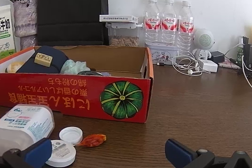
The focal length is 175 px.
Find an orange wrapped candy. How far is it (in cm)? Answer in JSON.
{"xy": [93, 140], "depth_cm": 21.1}
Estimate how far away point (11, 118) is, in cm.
18.7
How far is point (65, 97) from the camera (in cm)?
25.6
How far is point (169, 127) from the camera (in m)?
0.248
